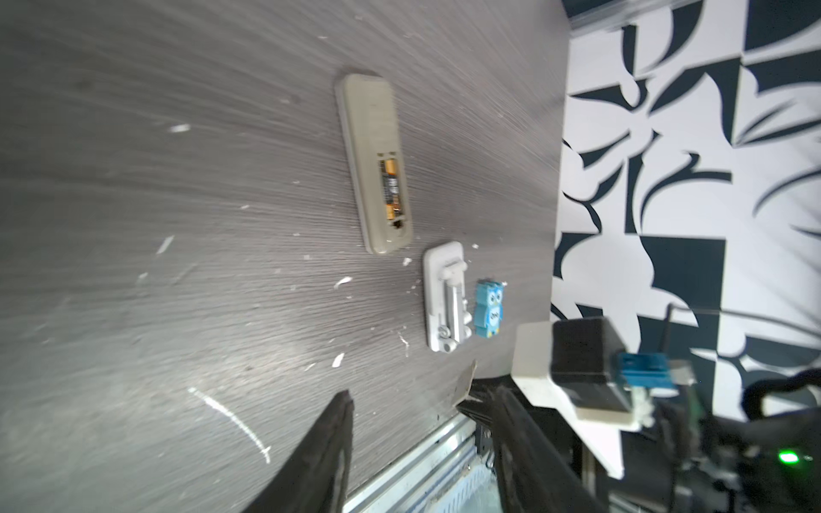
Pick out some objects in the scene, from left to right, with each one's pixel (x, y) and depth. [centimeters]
beige remote control: [368, 116]; 21.9 cm
white plastic latch: [445, 266]; 31.8 cm
blue cartoon figurine: [488, 316]; 39.8 cm

